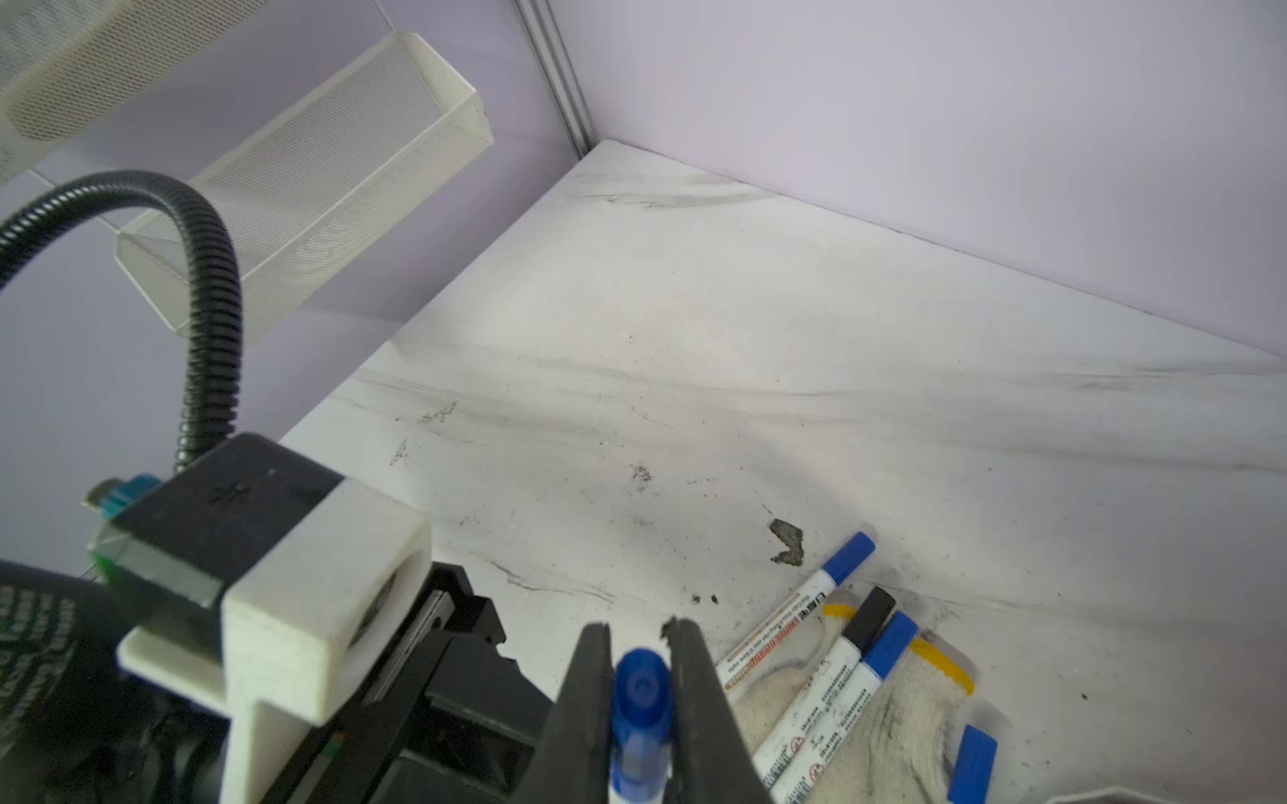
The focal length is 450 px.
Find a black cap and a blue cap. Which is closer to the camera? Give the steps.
Black cap: pixel (860, 632), depth: about 25.5 cm
Blue cap: pixel (860, 545), depth: about 28.4 cm
Depths: 25.5 < 28.4
Closer: black cap
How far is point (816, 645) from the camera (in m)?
0.274
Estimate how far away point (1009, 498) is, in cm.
28.0
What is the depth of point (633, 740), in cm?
7.4
